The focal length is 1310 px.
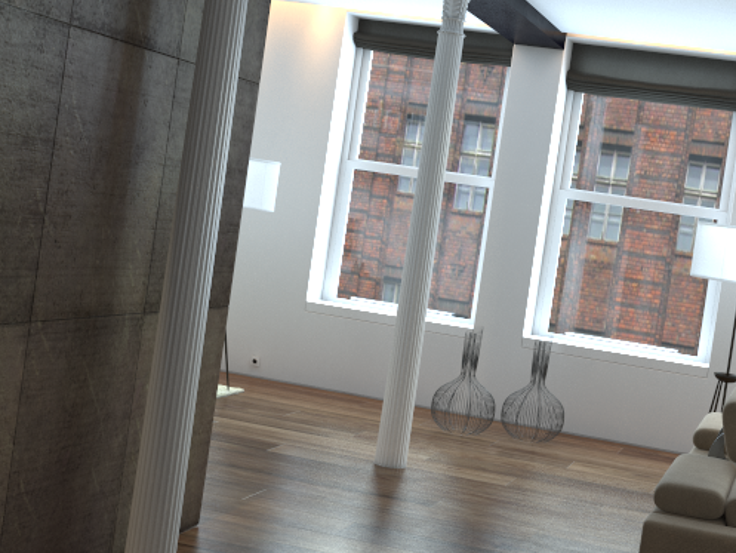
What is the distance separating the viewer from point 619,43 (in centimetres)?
982

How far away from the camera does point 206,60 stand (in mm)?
4986

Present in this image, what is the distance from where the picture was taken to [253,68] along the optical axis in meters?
5.88

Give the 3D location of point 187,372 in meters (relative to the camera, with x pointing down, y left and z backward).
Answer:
(0.36, 0.67, -5.06)

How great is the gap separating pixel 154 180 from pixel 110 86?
1.69 ft

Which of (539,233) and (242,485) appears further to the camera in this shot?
(539,233)

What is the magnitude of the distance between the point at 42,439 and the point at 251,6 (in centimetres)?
209

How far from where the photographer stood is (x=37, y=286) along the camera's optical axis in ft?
15.0

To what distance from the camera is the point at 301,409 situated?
9.50 metres

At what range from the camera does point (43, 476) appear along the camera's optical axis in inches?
189

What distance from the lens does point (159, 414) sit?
505 centimetres

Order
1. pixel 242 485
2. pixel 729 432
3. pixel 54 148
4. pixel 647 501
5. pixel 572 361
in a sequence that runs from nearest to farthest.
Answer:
pixel 54 148
pixel 729 432
pixel 242 485
pixel 647 501
pixel 572 361

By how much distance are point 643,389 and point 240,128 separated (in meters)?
4.93

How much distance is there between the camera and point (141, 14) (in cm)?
492

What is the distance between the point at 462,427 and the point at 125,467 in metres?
4.59

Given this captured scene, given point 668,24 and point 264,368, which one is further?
point 264,368

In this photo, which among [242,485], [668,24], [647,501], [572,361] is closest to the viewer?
[242,485]

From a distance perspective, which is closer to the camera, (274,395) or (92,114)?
(92,114)

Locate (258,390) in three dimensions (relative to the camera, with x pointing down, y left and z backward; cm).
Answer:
(86, 82, -1013)

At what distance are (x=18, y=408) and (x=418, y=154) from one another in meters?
6.46

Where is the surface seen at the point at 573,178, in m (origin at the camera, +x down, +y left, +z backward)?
(-0.77, -1.62, -10.27)

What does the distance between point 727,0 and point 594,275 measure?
127 inches

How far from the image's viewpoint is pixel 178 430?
507 centimetres
